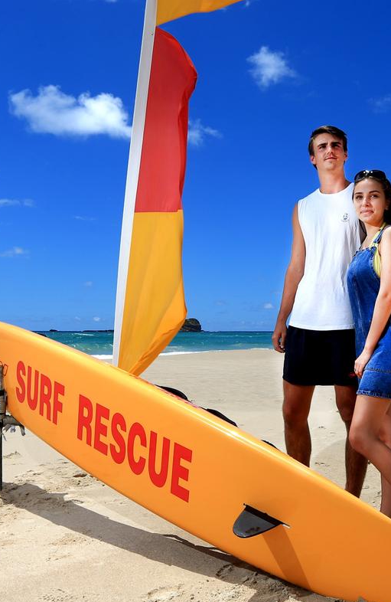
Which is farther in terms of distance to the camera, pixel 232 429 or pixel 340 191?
pixel 340 191

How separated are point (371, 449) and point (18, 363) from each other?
1.73 meters

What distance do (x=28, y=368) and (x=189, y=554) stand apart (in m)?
1.16

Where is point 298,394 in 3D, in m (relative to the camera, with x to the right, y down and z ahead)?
(0.44, 0.40, 2.41)

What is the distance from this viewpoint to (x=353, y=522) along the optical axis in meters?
1.74

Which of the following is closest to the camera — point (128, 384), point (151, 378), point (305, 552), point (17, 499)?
point (305, 552)

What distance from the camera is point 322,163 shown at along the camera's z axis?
247cm

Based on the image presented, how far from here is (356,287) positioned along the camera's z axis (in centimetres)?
212

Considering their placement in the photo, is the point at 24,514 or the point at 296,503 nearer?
the point at 296,503

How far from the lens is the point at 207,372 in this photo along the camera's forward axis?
903cm

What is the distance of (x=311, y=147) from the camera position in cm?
253

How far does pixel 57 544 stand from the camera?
219 centimetres

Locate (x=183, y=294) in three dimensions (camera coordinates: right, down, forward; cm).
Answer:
(-6, -3, 261)

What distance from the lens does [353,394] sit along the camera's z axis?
2.39 metres

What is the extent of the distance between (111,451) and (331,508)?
0.91m

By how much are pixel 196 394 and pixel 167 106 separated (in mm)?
4388

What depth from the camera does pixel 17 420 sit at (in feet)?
9.14

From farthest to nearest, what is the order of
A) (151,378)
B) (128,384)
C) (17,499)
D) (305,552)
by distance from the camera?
(151,378)
(17,499)
(128,384)
(305,552)

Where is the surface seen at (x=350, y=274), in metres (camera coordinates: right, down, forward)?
(0.59, -0.10, 2.14)

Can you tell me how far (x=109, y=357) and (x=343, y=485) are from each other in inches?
450

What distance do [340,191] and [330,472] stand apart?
1.70m

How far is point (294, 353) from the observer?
240cm

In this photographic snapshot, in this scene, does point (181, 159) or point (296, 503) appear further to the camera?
point (181, 159)
